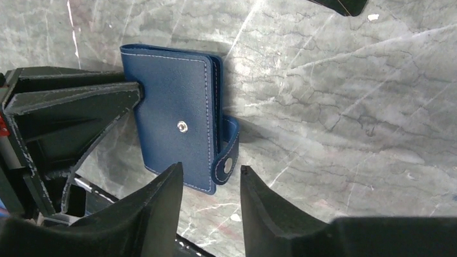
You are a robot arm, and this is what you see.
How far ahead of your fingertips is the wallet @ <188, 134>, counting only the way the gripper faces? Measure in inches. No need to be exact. 2 inches
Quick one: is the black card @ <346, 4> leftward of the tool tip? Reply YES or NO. NO
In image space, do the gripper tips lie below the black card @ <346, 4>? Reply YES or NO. YES
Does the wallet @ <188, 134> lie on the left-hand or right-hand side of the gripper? left
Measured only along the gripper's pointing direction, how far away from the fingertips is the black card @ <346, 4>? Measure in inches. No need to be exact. 2 inches
